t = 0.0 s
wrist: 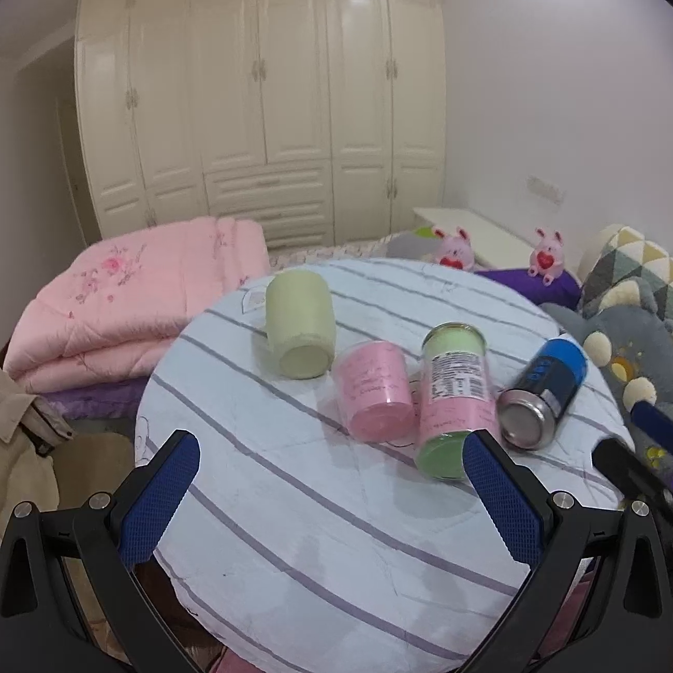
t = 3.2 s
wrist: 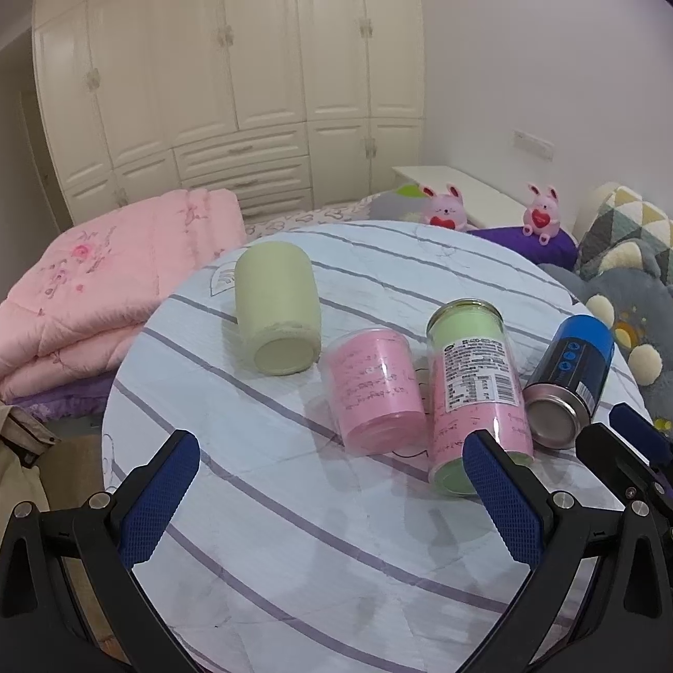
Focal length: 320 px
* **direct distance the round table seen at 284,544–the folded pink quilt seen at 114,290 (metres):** 0.788
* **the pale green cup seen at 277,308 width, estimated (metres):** 0.072
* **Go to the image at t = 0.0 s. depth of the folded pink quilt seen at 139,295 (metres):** 0.819
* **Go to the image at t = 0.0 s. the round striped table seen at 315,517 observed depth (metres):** 0.210
